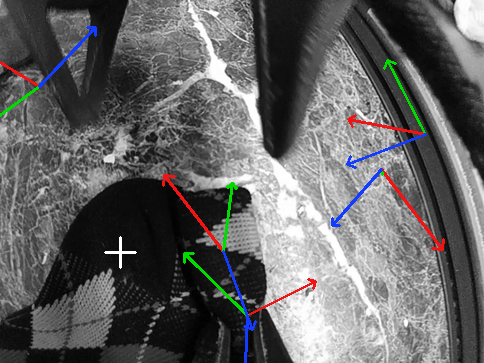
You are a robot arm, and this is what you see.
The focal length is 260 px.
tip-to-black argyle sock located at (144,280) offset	Left 3.7 centimeters, then up 1.6 centimeters, then forward 0.4 centimeters.
